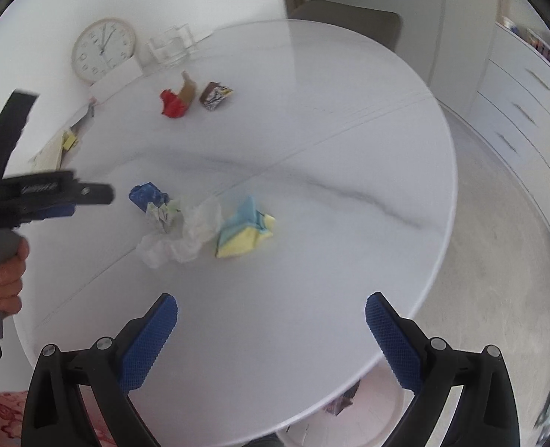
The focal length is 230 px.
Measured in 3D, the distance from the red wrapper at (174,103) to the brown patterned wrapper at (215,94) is 7.4 centimetres.
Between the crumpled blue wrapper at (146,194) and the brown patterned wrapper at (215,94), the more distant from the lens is the brown patterned wrapper.
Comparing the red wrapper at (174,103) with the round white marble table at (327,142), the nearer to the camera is the round white marble table.
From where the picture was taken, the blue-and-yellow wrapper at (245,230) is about 21.0 centimetres away.
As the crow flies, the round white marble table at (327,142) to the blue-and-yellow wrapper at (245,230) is 15.7 centimetres.
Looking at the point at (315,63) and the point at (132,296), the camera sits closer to the point at (132,296).
